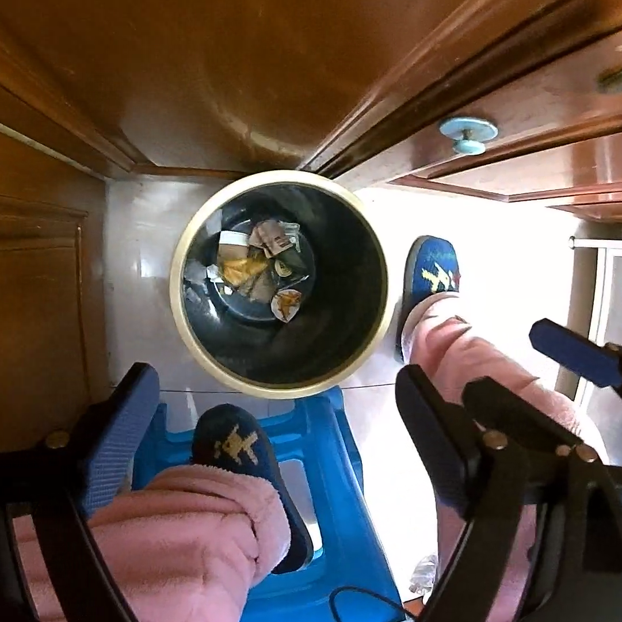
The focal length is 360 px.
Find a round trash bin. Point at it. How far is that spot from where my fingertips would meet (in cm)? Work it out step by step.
Where the fingertips would meet: at (280, 362), depth ≈ 13.1 cm
Round trash bin: at (197, 344), depth ≈ 34.7 cm
Ahead = object depth - fingertip depth = 34.7 - 13.1 = 21.6 cm
Right of the fingertips ≈ -8.4 cm
Down from the fingertips ≈ 4.1 cm
Total distance = sqrt(ahead^2 + right^2 + down^2) = sqrt(21.6^2 + (-8.4)^2 + 4.1^2) = 23.5 cm
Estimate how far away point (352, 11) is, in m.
0.10
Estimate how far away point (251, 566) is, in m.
0.22
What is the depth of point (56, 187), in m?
0.34
